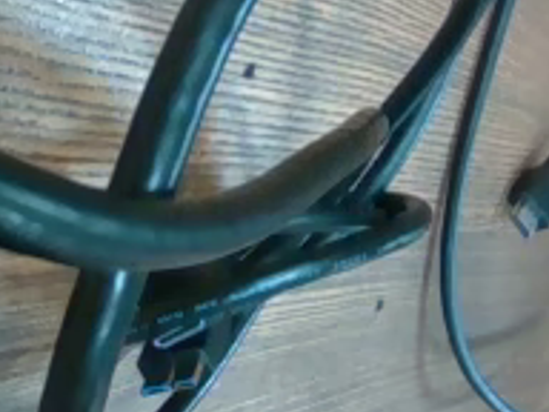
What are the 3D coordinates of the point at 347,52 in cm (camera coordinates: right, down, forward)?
(1.8, -4.1, 25.8)

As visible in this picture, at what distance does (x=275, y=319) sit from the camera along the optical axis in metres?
0.266

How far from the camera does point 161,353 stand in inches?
7.33

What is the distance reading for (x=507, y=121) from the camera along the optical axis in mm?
399

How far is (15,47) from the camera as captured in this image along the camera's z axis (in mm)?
150

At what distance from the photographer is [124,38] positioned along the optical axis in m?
0.174

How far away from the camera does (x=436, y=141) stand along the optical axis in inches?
13.26

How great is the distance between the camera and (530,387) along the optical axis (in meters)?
0.587

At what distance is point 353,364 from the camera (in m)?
0.329

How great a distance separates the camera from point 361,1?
25.6cm
